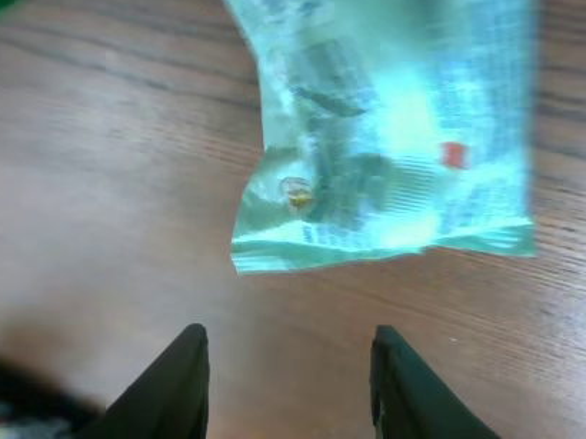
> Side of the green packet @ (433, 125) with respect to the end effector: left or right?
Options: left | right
right
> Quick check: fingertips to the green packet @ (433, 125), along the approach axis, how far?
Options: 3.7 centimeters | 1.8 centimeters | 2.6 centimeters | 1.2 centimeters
3.7 centimeters
